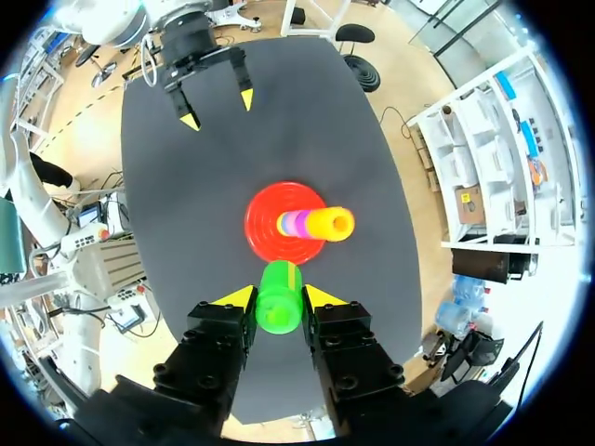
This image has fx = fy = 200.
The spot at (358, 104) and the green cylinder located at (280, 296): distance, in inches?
That's roughly 20.5 in.
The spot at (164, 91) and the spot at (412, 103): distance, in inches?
That's roughly 75.1 in.
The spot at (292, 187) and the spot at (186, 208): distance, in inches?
That's roughly 8.9 in.
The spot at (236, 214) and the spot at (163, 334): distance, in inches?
That's roughly 51.4 in.
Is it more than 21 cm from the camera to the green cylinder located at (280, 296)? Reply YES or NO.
NO
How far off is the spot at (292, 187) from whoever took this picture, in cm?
Roughly 38.9 cm.
